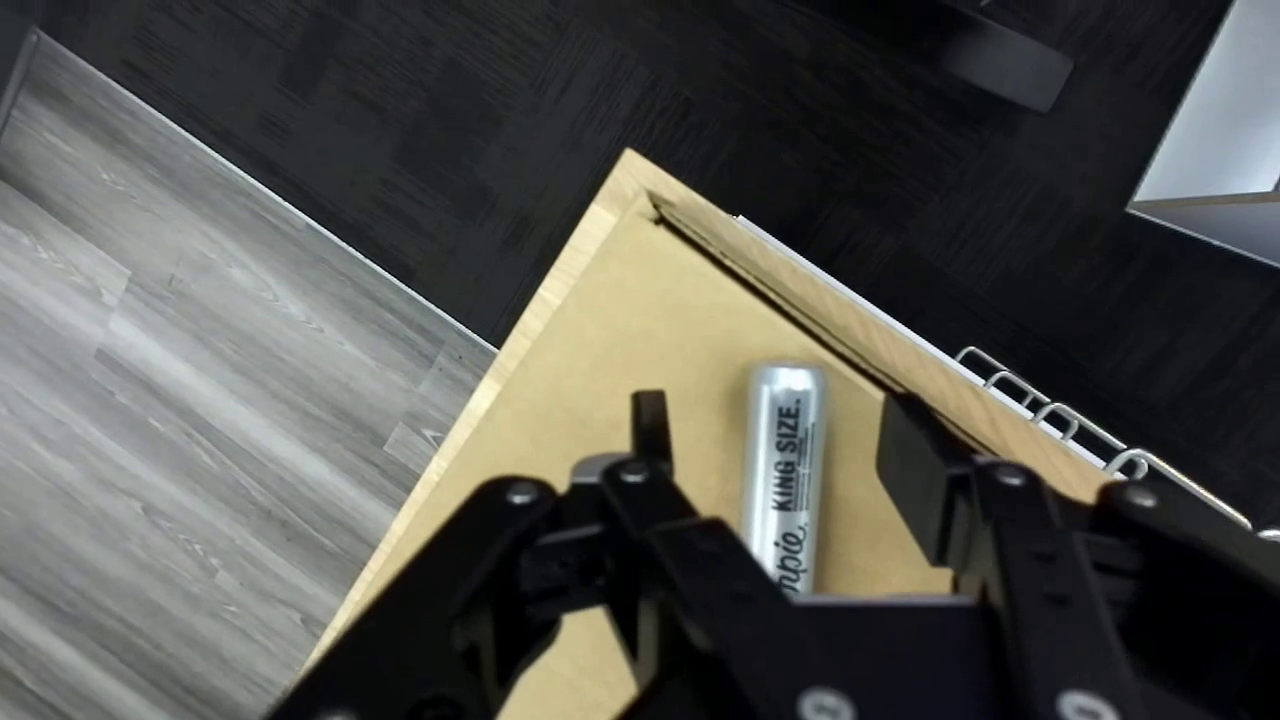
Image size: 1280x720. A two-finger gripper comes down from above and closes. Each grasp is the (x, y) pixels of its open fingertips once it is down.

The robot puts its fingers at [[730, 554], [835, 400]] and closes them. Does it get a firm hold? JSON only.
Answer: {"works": false, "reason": "slips"}

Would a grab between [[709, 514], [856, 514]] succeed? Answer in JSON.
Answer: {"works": true}

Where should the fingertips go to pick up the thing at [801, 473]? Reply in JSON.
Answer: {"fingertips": [[703, 464], [863, 476]]}

